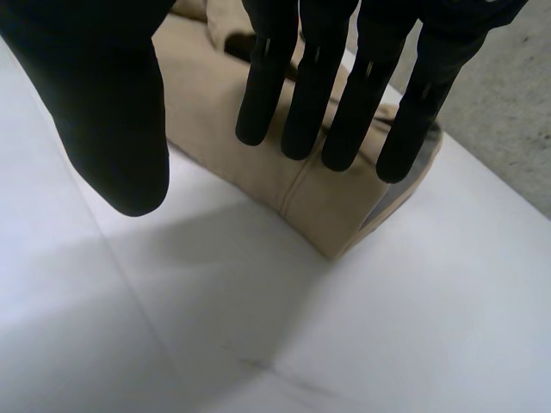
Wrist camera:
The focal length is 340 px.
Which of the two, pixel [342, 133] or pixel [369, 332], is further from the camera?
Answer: pixel [369, 332]
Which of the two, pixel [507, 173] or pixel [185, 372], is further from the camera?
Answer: pixel [507, 173]
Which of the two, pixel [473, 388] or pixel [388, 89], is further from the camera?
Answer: pixel [388, 89]
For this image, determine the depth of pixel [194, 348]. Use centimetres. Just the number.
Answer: 13.8
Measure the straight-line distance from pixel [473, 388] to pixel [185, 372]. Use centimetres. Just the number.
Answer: 14.7
